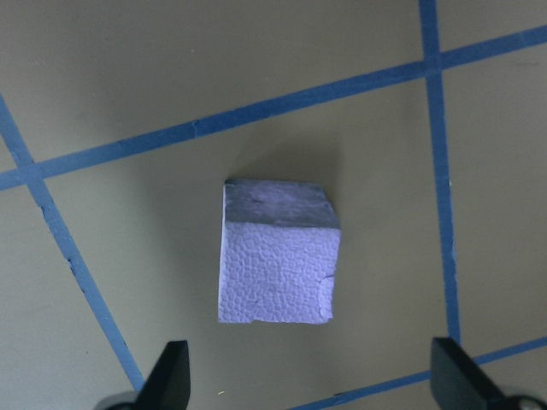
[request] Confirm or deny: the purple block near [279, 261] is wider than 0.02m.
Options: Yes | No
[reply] Yes
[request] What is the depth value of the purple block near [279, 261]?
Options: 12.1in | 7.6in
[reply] 7.6in
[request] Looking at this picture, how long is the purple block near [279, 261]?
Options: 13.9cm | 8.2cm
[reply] 8.2cm
